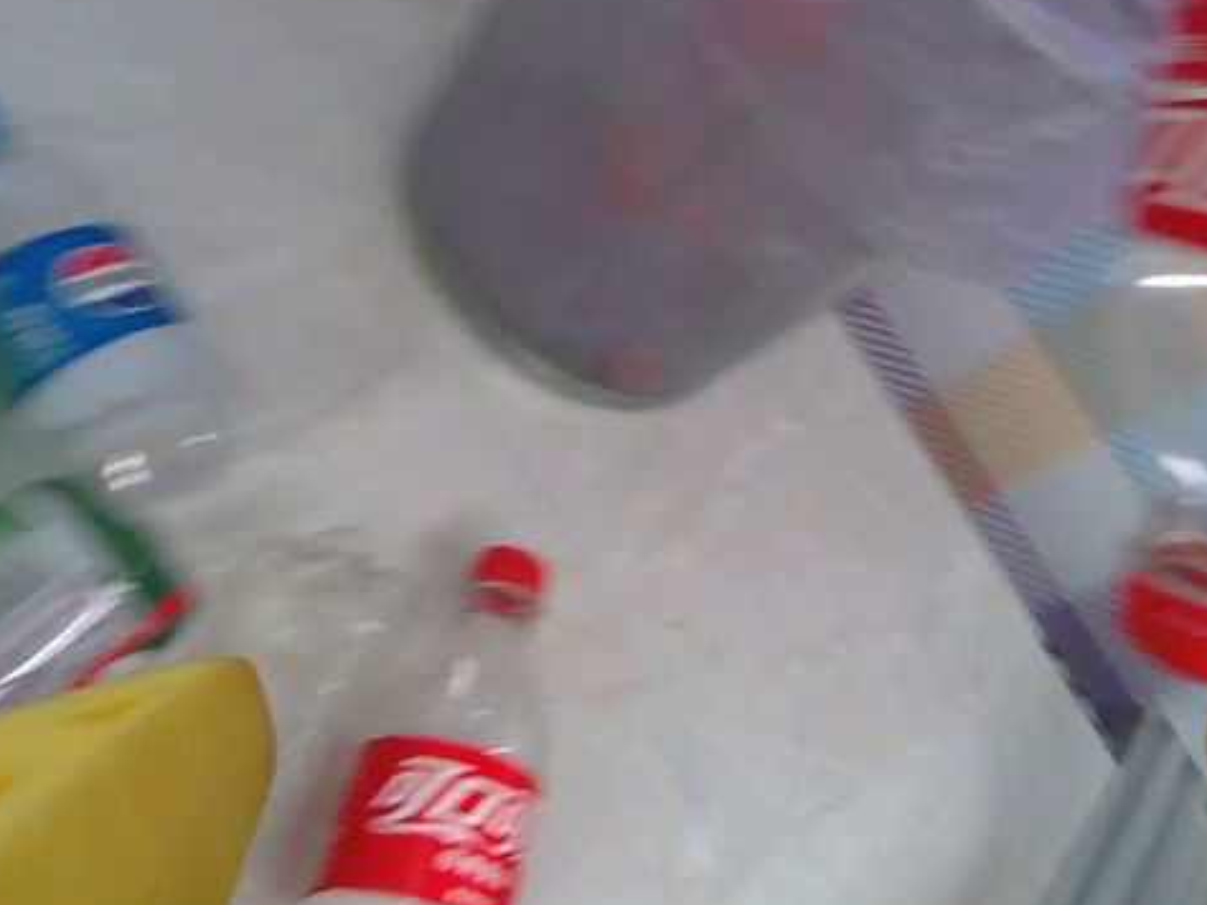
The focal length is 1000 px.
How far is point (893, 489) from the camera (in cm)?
62.4
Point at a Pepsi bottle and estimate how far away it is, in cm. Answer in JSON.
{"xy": [87, 341], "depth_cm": 30.2}
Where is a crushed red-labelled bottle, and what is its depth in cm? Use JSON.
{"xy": [425, 804], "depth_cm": 29.3}
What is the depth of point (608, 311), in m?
0.44
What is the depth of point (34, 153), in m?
0.38
